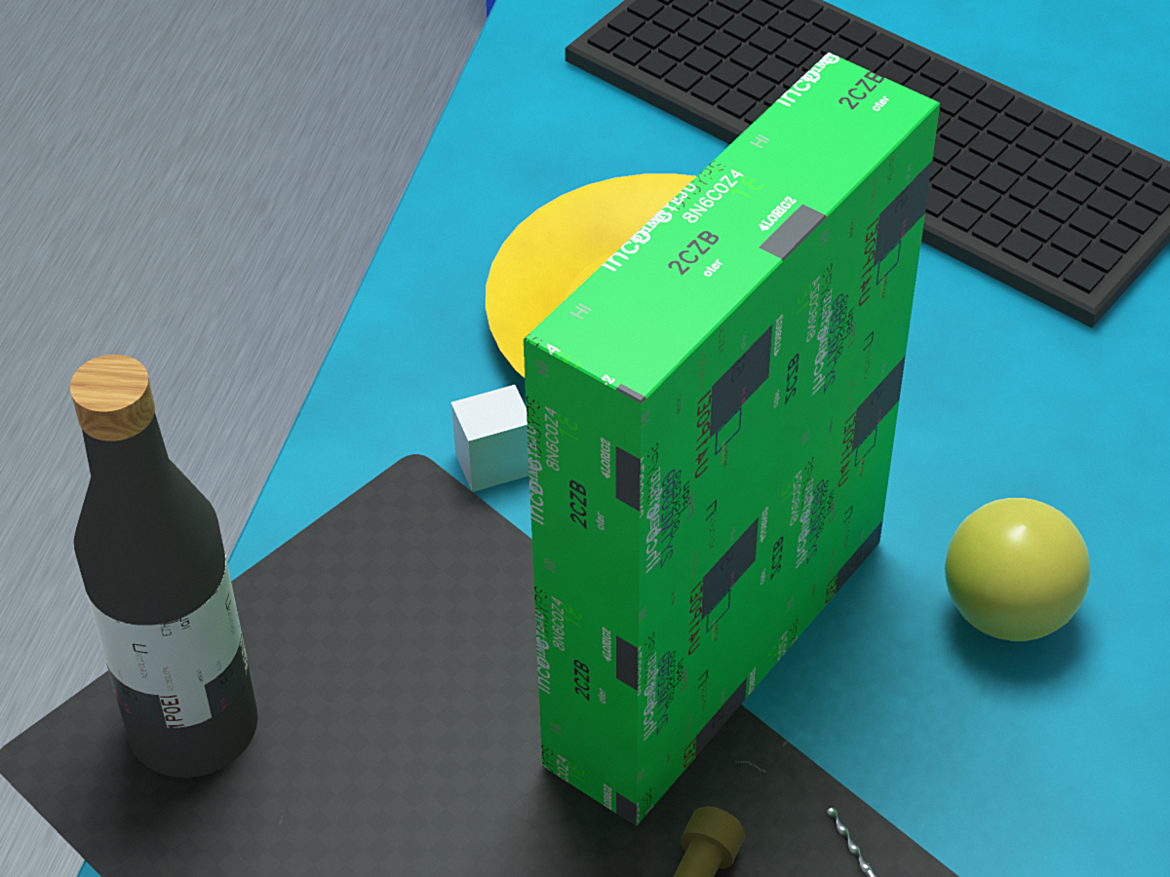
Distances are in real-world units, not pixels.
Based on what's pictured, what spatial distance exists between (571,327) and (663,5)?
58.8 centimetres

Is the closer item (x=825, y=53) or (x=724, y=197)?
(x=724, y=197)

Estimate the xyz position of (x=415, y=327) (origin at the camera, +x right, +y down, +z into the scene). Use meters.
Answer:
(-0.090, -0.059, 1.225)

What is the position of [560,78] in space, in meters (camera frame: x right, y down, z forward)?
(-0.015, -0.213, 1.359)

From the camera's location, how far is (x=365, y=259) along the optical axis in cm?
243.7

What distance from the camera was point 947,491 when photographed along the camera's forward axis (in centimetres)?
114.6

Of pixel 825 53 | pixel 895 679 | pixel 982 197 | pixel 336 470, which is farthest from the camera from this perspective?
pixel 825 53

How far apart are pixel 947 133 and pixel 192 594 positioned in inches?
21.96

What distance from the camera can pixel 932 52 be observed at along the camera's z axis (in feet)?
4.427

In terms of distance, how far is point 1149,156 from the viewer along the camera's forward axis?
50.69 inches

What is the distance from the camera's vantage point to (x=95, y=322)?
2.380m

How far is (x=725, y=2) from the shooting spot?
1377 mm

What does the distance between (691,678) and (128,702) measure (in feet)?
0.809

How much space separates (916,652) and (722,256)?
30.0 cm

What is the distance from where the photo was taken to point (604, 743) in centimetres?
98.9

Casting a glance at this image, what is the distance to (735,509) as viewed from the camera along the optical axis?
0.937 meters

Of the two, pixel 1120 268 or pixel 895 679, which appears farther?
pixel 1120 268
